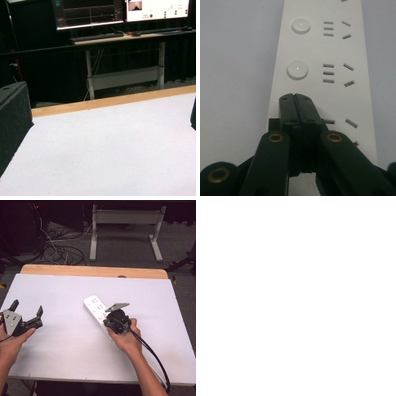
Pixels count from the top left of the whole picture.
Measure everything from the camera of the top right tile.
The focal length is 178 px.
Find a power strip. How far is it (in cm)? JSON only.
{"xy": [318, 53], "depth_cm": 14.2}
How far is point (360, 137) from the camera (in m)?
0.112
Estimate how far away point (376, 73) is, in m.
0.167
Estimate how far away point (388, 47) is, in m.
0.180
